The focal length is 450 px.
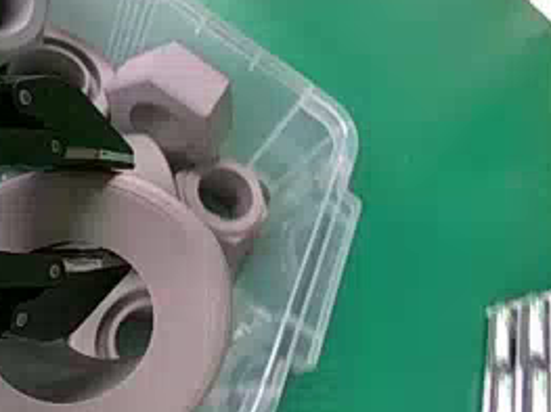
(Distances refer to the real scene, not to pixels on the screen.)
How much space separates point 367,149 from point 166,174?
1.074 feet

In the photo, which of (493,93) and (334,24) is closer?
(334,24)

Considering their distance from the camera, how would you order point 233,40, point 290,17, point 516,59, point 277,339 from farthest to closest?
point 516,59 → point 290,17 → point 233,40 → point 277,339

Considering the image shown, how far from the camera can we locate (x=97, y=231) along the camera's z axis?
0.150 meters

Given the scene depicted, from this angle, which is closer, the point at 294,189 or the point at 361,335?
the point at 294,189

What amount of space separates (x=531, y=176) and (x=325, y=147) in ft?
1.666

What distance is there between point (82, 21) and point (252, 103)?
0.148m

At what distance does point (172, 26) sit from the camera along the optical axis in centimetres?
35.1

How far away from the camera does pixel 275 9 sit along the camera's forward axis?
613 millimetres

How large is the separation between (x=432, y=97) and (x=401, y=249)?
0.286 metres

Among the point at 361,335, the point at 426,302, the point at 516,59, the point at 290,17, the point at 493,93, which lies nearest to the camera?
the point at 361,335

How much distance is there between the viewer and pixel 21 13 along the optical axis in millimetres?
311

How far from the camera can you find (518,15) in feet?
3.102

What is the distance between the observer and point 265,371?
0.848 feet

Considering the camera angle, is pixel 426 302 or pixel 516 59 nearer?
pixel 426 302

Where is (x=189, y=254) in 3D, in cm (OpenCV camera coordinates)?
(-2.7, 1.6, 14.9)

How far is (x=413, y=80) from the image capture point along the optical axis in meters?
0.679

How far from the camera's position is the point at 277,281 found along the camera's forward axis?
320 millimetres

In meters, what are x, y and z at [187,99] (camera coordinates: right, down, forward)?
(-0.063, -0.077, 0.335)

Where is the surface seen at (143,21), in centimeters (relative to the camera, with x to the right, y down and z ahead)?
(-10.0, -14.2, 35.6)

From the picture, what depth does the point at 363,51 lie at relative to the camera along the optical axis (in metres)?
0.656

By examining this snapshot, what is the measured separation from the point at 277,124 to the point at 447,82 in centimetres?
44.7

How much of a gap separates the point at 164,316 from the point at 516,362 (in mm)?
453
